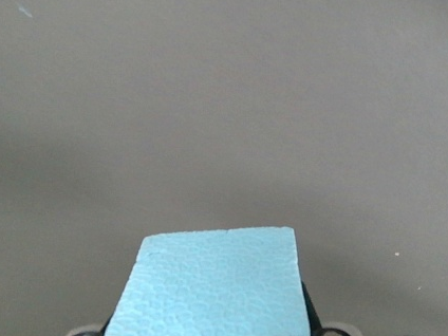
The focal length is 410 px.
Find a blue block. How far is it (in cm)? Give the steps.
Location: (206, 335)
Edges: (108, 327), (306, 317)
Size in the image = sqrt((306 - 108)^2 + (327 - 317)^2) = 198 px
Physical size ≈ 5.9 cm
Depth = focal length * physical size / size in the image = 410 * 5.9 / 198 = 12.2 cm
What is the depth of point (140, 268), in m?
0.144
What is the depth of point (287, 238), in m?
0.156
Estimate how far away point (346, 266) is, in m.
0.430
